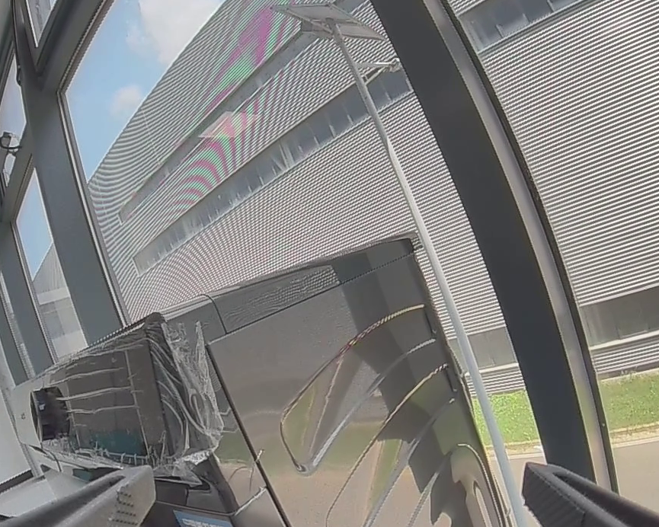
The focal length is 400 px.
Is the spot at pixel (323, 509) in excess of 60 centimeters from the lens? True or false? false
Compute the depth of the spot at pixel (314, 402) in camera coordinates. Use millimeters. 274
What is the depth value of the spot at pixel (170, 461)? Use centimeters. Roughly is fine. 20
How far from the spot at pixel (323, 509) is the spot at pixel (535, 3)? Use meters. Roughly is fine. 0.66
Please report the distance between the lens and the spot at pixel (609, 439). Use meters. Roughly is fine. 0.52
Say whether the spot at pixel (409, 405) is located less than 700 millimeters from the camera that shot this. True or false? true
